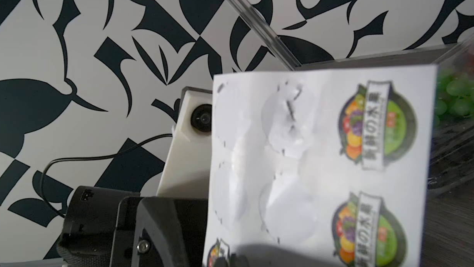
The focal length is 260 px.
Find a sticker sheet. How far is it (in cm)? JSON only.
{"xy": [317, 186], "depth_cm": 8.4}
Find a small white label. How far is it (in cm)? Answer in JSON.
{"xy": [379, 89], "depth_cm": 7.1}
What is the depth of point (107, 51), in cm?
62.9
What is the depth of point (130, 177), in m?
0.681
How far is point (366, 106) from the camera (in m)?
0.073
